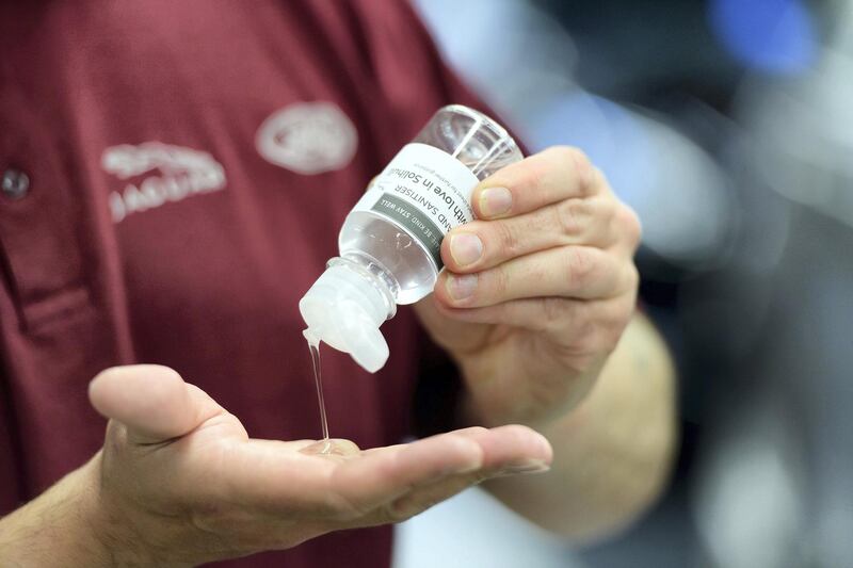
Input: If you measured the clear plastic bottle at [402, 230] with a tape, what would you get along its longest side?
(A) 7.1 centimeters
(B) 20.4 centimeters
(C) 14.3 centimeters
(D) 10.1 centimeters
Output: D
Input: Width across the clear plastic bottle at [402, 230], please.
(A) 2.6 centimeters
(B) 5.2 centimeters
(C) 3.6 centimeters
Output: C
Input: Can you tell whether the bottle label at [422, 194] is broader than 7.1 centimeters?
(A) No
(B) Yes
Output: A
